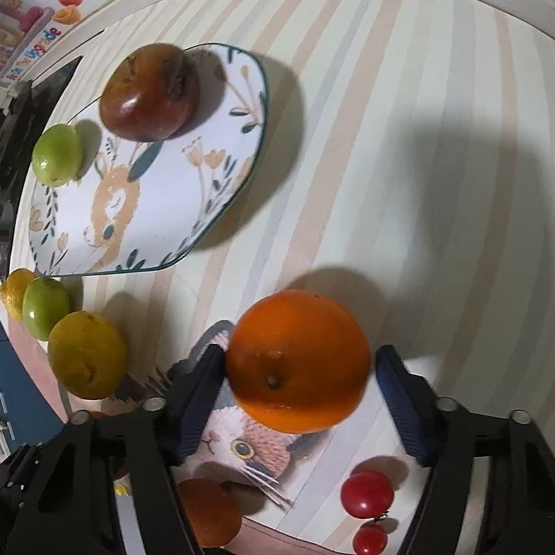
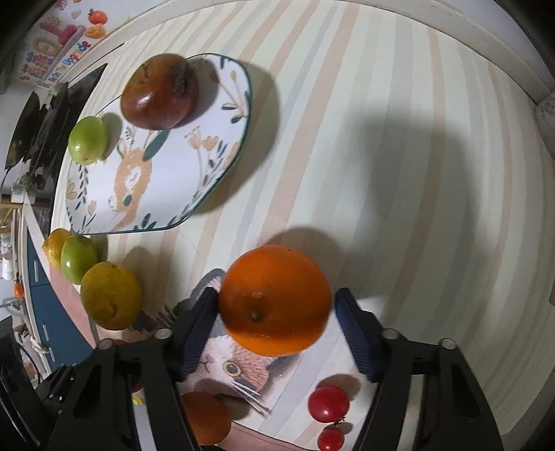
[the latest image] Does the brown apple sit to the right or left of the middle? left
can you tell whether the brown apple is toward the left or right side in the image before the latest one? left
